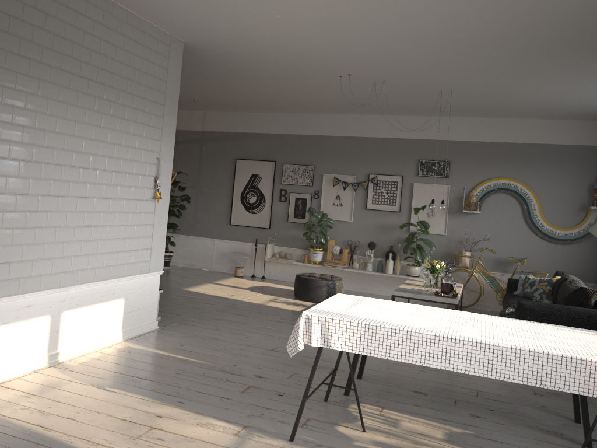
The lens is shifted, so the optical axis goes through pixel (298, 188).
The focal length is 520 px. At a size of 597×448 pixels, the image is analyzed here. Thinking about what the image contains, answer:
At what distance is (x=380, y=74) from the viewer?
608cm

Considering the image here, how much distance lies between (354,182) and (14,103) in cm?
602

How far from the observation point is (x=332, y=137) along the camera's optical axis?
9.02 metres

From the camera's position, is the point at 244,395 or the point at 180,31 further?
the point at 180,31

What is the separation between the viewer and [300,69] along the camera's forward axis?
613cm

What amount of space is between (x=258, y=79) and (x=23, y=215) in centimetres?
382

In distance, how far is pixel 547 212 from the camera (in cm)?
780

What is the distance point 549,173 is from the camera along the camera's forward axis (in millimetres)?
7823

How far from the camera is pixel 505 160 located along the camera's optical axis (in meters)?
8.04

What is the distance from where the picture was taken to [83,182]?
421 cm

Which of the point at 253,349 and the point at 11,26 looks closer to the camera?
the point at 11,26

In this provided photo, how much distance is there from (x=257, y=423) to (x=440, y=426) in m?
1.24

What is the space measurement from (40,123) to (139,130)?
1139mm

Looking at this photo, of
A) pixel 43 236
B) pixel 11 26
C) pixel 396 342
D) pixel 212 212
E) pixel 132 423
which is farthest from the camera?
pixel 212 212

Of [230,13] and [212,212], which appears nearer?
[230,13]

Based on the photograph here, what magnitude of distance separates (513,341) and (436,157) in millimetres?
5888

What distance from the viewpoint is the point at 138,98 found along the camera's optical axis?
4783mm

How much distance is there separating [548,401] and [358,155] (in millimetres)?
5312

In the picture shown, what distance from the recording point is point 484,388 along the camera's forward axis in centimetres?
434

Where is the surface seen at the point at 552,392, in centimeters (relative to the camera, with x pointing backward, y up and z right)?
(-437, -173, 215)

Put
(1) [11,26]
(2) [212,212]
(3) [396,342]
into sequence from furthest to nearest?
1. (2) [212,212]
2. (1) [11,26]
3. (3) [396,342]

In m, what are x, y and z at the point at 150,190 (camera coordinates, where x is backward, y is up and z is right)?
(-5.05, -0.02, -1.45)

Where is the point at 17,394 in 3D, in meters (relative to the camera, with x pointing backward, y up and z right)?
(-3.43, -1.37, -1.87)
